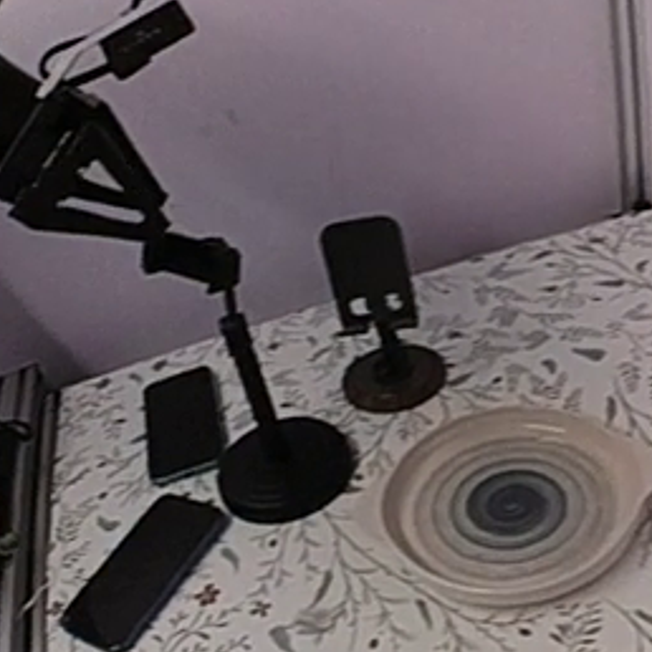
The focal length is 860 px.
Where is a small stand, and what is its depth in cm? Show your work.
Position in the image: (392, 377)
Edges: (370, 217), (400, 409)
Size in pixels = √((400 - 370)² + (409 - 217)²) = 194 px
Physical size ≈ 16.5 cm
Depth = focal length · physical size / size in pixels = 860 · 16.5 / 194 = 73.1 cm
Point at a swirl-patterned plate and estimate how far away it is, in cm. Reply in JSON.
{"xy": [511, 504], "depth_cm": 61.3}
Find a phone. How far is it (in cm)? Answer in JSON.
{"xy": [157, 554], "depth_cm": 62.7}
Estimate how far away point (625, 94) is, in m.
0.933
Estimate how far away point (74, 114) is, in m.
0.426
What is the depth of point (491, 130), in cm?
91.3
